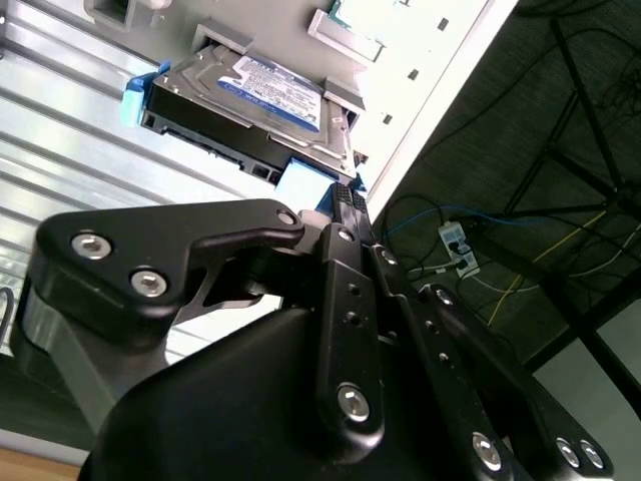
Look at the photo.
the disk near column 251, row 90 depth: 8.5 inches
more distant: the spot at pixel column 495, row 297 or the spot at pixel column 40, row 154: the spot at pixel column 495, row 297
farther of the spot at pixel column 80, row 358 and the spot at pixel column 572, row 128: the spot at pixel column 572, row 128
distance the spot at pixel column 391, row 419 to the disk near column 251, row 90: 7.5 inches
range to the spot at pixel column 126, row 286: 2.7 inches
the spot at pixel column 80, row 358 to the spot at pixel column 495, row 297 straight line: 62.1 inches
